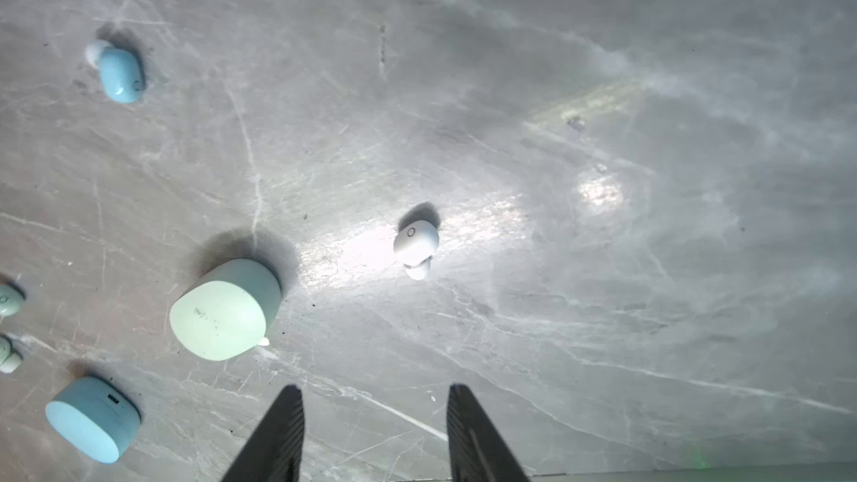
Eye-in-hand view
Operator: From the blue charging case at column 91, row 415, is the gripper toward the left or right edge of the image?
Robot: right
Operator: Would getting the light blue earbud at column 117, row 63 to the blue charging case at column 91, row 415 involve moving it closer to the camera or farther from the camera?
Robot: farther
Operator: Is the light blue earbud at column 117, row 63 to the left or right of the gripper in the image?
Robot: left
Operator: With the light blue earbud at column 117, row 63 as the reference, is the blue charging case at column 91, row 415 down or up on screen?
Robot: down
